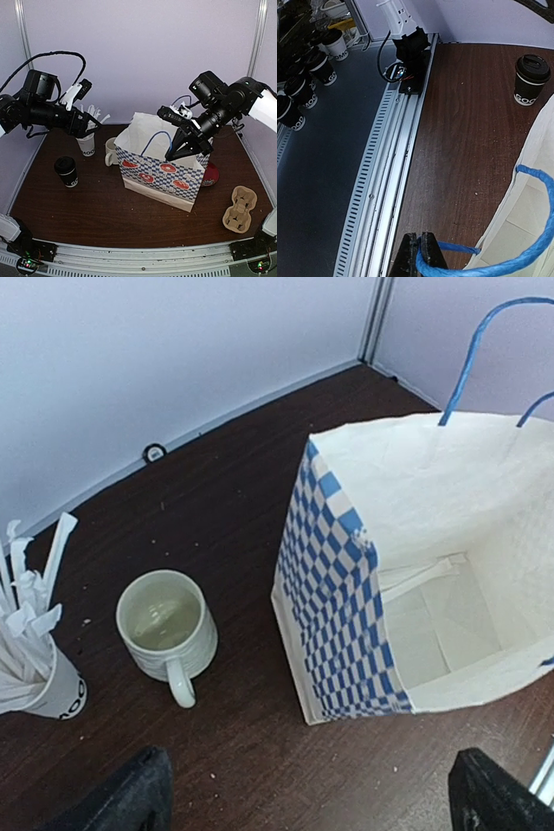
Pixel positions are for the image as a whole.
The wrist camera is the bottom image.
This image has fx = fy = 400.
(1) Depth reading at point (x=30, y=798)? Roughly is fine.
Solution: ~328 millimeters
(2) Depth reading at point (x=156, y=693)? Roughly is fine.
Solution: ~411 millimeters
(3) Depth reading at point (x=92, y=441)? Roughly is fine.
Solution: ~536 millimeters
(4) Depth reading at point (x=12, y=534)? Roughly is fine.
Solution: ~264 millimeters
